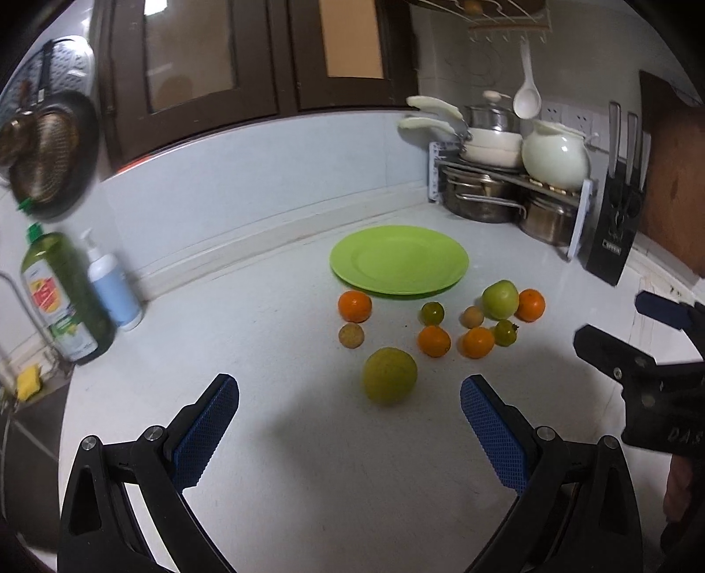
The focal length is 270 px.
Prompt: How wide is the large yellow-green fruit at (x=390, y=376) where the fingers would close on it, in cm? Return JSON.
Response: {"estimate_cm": 4.8}

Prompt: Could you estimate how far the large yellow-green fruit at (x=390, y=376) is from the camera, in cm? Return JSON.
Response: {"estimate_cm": 21.7}

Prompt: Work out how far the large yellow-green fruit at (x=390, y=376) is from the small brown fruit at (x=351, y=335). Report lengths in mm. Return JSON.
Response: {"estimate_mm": 83}

